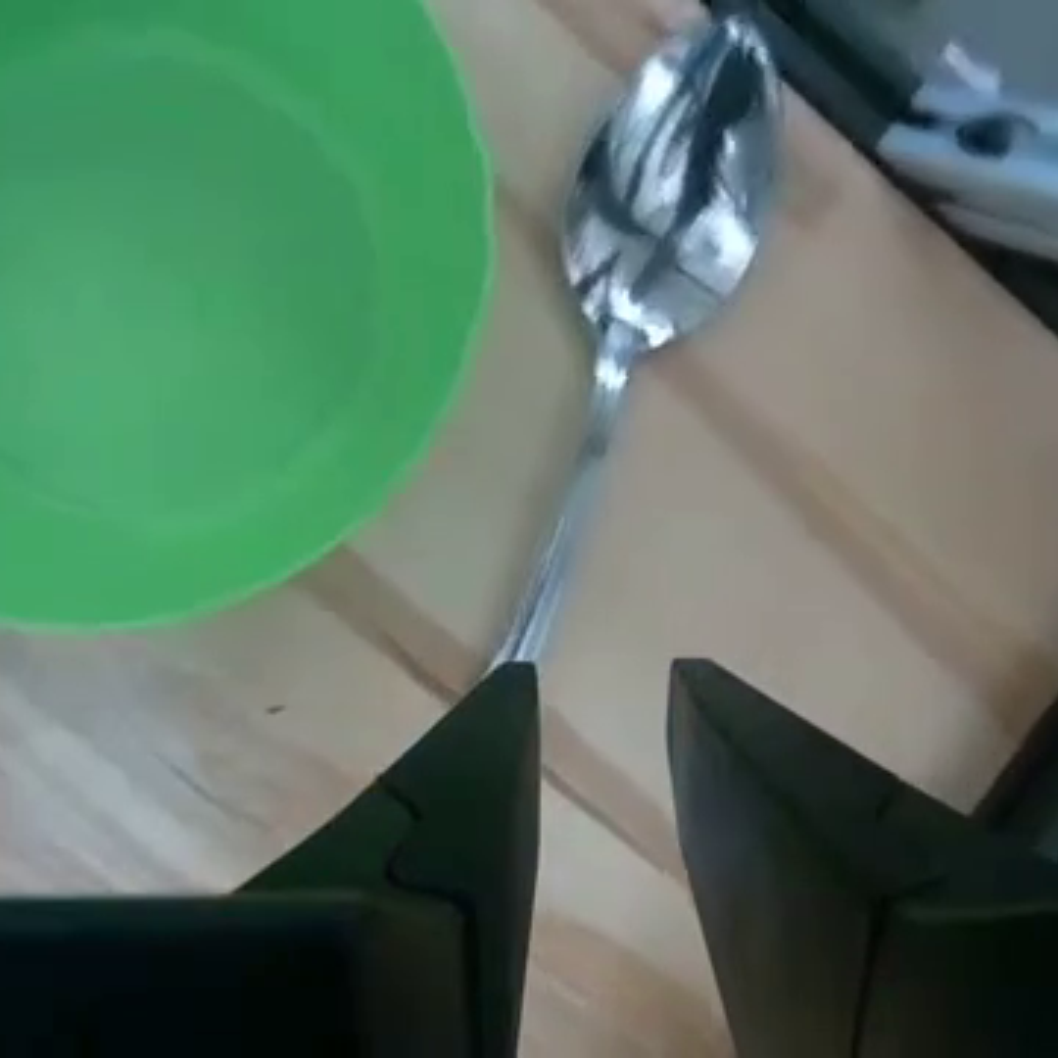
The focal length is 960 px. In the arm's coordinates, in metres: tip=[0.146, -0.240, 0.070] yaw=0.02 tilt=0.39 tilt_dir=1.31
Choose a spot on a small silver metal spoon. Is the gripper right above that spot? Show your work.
Small silver metal spoon: at (633, 295)
Spot straight below the gripper: (535, 644)
Gap right in the image ~ 0.017 m
Gap up in the image ~ 0.067 m
Image right, in the arm's axes = (cos(yaw), sin(yaw)) = (cos(0.02), sin(0.02)) = (1.000, 0.020)
Image up, in the arm's axes = (-sin(yaw), cos(yaw)) = (-0.020, 1.000)
Move = gap right * image right + gap up * image up = 0.017 * (1.000, 0.020) + 0.067 * (-0.020, 1.000) = (0.016, 0.067) m
Target = tip + move = (0.146, -0.240) + (0.016, 0.067) = (0.162, -0.173) m
Distance to move = sqrt(0.016**2 + 0.067**2) = 0.069 m
Lined up (within 0.02 m)? 0.069 >= 0.02, so no
